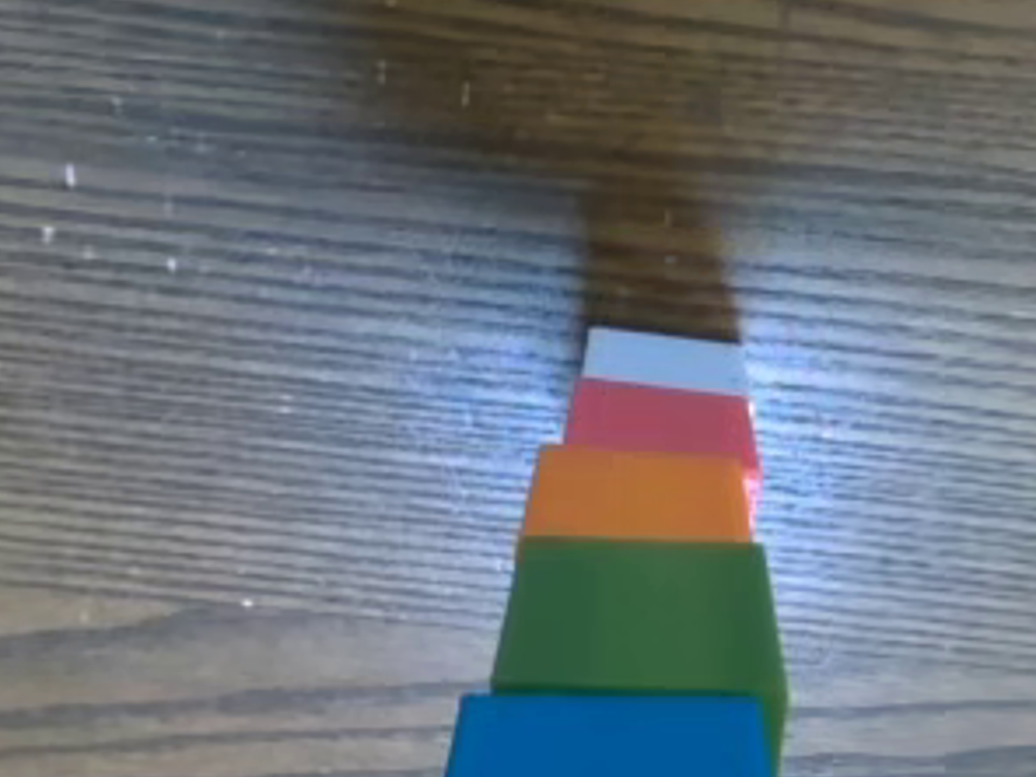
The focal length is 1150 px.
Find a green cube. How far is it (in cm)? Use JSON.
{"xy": [635, 614], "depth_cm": 10.7}
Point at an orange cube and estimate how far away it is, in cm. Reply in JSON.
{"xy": [659, 498], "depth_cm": 13.0}
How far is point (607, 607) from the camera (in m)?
0.11
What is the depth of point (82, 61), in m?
0.17
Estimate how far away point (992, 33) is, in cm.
16.8
